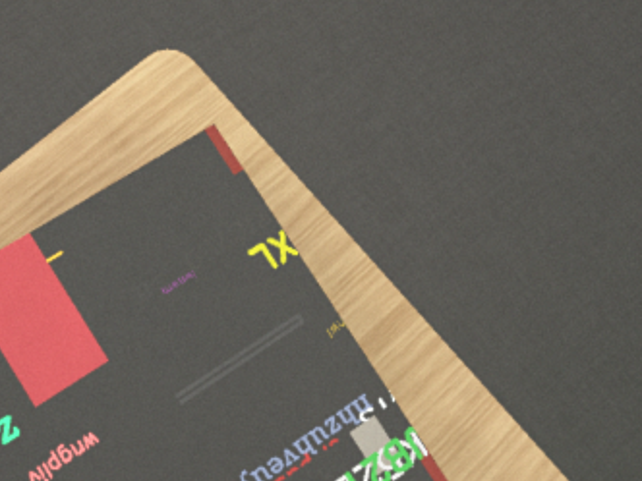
Which object lies further away from the lens, the box at <78, 460> or the point at <287, 37>? Use a full sentence.
Of the box at <78, 460> and the point at <287, 37>, the more distant from the viewpoint is the point at <287, 37>.
How far away from the viewer does the point at <320, 84> sit, in cm? Round it. Use a full sentence.
Measured from the camera, the point at <320, 84> is 37 centimetres away.
Taking 17 centimetres as the threshold, is the point at <407, 281> beyond it from the camera? Answer yes or no.
yes
How far away from the viewer does the point at <211, 140> sit, in cm? Round it. Use a full sentence.
The distance between the lens and the point at <211, 140> is 30 centimetres.
